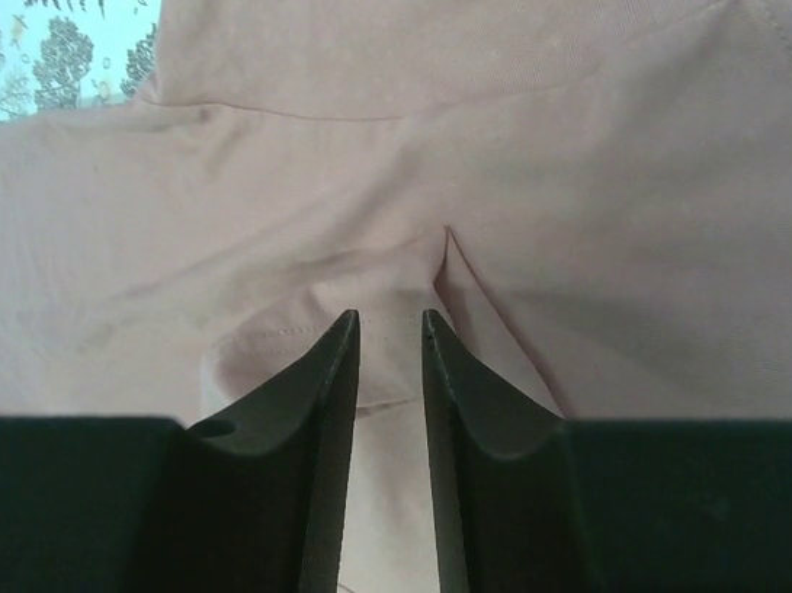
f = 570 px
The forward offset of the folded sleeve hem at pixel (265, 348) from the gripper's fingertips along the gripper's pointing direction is 0.008 m.
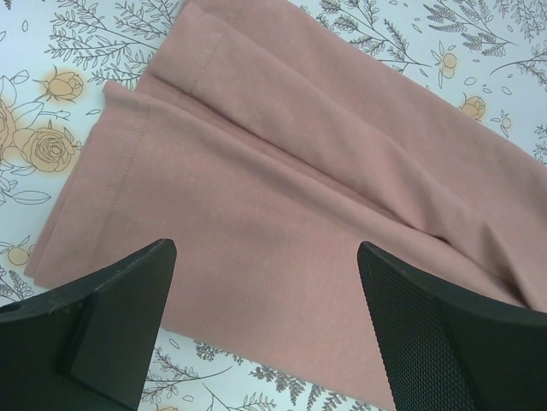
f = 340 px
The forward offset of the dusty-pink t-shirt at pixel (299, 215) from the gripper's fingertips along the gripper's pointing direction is 0.059 m.
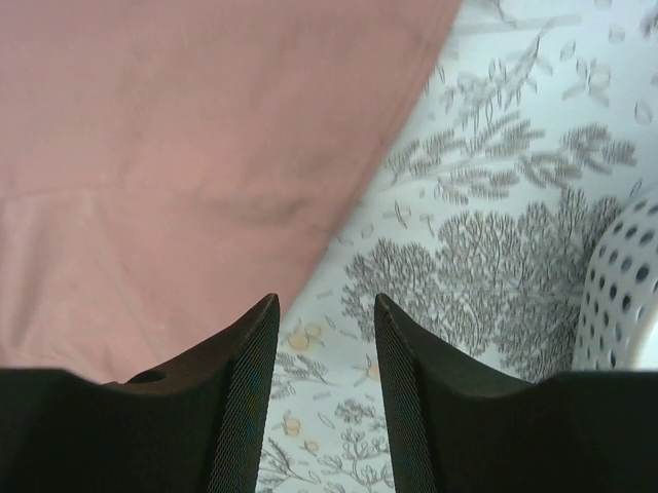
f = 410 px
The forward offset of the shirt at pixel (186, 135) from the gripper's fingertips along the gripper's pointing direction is 0.085 m.
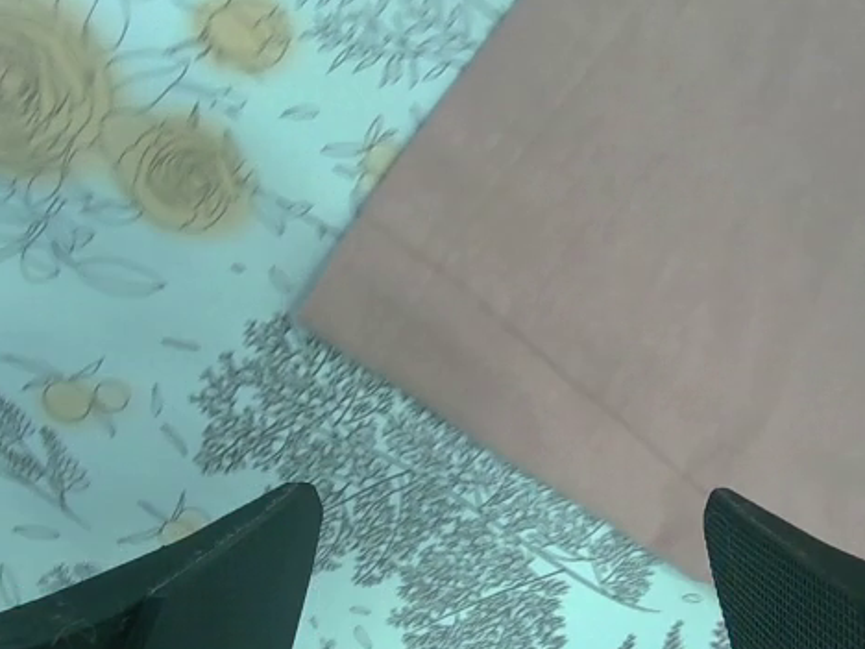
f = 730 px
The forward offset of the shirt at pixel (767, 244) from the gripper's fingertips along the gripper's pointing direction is 0.102 m.
